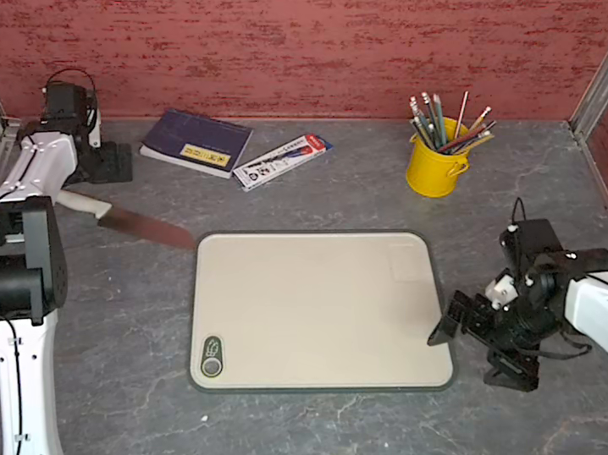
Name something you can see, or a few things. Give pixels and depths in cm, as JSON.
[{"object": "beige cutting board green rim", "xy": [271, 312], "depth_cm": 95.9}, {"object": "dark blue notebook", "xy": [211, 146], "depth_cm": 117.9}, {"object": "coloured pencils bunch", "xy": [428, 117], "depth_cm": 107.2}, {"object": "yellow metal pencil cup", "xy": [433, 173], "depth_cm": 107.1}, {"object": "white pen box", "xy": [297, 152], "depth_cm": 116.9}]
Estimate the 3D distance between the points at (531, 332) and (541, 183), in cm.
49.7
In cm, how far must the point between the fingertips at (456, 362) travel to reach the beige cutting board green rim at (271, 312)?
28.2
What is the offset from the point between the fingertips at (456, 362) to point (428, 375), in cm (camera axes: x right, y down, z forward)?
-2.6, 3.3, 4.9
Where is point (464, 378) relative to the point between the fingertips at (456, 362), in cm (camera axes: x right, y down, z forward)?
2.8, 4.0, 5.4
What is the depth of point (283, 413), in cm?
87.2
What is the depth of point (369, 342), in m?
0.93
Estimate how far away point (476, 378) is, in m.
0.90
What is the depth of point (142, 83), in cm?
119.8
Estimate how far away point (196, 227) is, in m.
1.08
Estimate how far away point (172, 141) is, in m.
1.19
